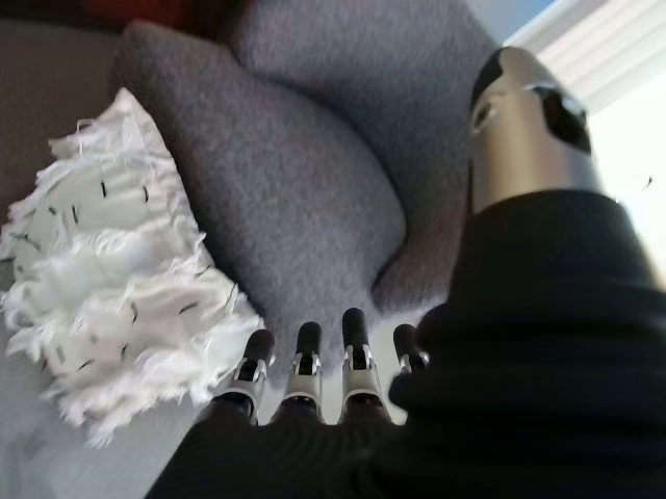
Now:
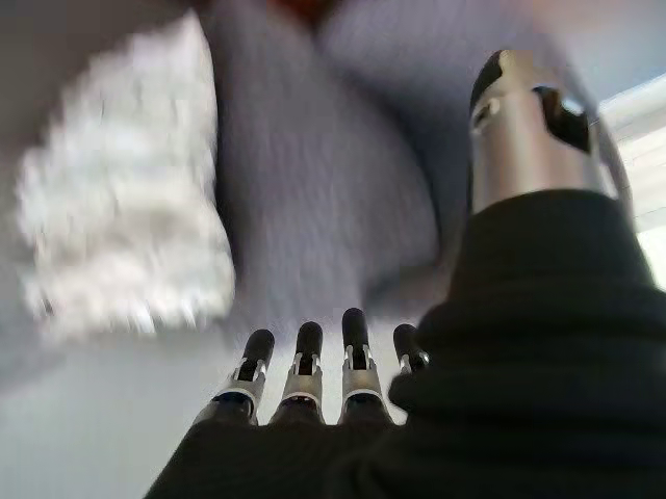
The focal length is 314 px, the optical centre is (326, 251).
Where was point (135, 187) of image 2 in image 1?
[149, 291]
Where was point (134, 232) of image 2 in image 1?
[165, 331]
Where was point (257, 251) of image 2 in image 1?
[275, 300]
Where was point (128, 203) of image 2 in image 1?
[147, 307]
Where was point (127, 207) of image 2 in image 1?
[148, 311]
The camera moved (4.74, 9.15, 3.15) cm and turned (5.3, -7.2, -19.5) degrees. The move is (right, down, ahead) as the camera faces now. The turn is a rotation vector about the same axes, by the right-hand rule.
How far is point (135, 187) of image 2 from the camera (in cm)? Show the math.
Match in image 1: (149, 291)
Lens distortion: small
With the camera's turn undone = (149, 291) rotated by (-5.3, 7.2, 19.5) degrees = (188, 265)
Disparity in y = 265 - 187 = 78 px
Pixels from centre = 265 - 251 = 14 px
Depth = (focal length · move down - pixels from centre · move ahead) / disparity = (314 · 9.15 - 14 · 3.15) / 78 = (2873.1 - 44.1) / 78 = 2829 / 78 = 36.3 cm
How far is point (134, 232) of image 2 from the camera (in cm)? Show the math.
Match in image 1: (165, 331)
Lens distortion: small
With the camera's turn undone = (165, 331) rotated by (-5.3, 7.2, 19.5) degrees = (188, 306)
Disparity in y = 306 - 232 = 74 px
Pixels from centre = 306 - 251 = 55 px
Depth = (focal length · move down - pixels from centre · move ahead) / disparity = (314 · 9.15 - 55 · 3.15) / 74 = (2873.1 - 173.25) / 74 = 2699.85 / 74 = 36.5 cm
